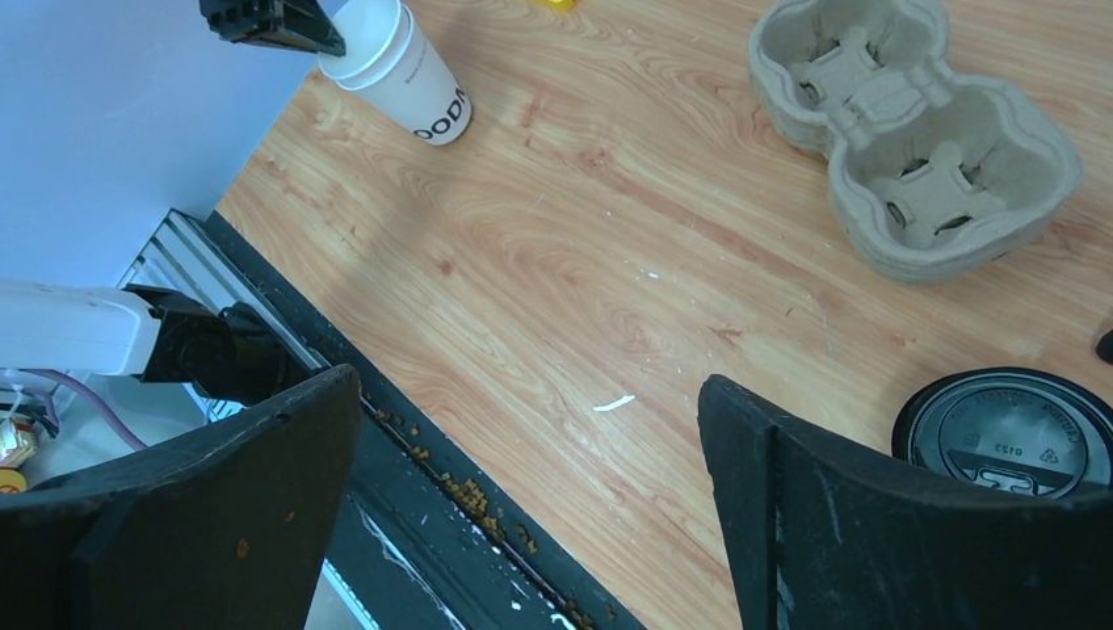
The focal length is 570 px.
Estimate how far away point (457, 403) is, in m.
0.49
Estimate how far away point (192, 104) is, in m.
0.67
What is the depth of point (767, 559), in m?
0.10
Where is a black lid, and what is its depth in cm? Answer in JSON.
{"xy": [1003, 427], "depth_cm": 28.6}
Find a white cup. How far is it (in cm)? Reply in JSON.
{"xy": [391, 68], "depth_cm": 46.9}
